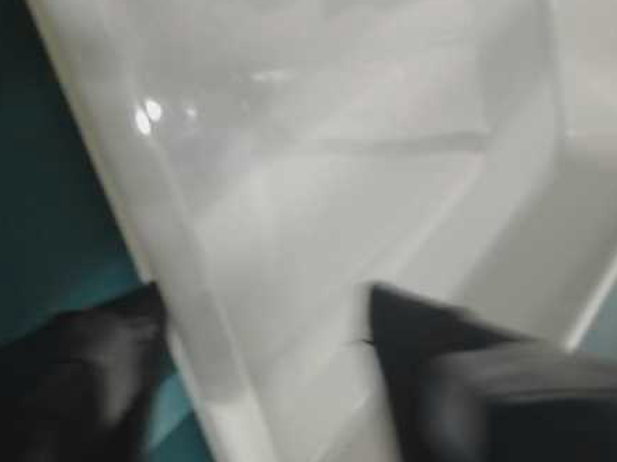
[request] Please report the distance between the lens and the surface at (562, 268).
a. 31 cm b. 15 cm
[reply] a.
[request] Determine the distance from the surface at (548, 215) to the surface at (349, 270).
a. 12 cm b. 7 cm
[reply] a.
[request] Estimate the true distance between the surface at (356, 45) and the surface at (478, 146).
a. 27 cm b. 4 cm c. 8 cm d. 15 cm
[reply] c.
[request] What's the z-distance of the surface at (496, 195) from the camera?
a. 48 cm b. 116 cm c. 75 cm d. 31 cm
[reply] d.
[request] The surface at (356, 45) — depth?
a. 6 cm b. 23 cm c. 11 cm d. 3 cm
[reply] b.
